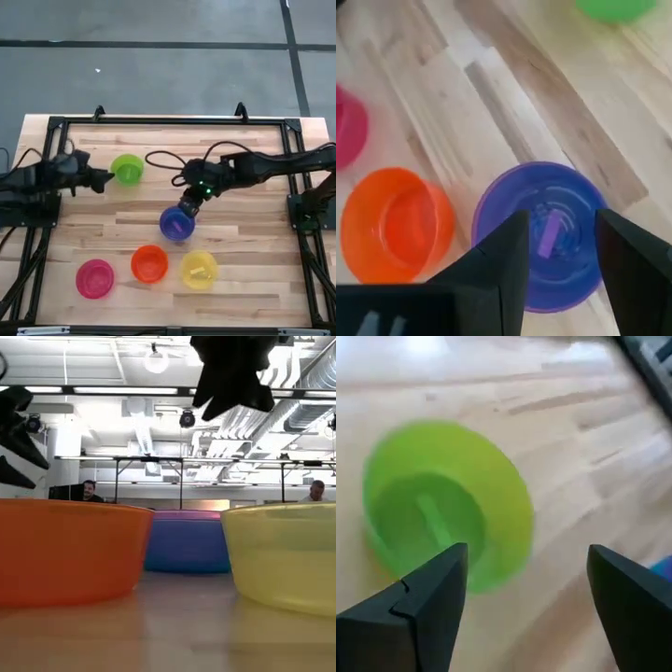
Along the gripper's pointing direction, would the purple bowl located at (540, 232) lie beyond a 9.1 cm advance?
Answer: Yes.
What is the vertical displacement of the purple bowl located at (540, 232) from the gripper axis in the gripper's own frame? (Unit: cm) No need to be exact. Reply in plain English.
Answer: For the arm to point straight at the purple bowl located at (540, 232), its up/down shift in the gripper's own frame is 10 cm down.
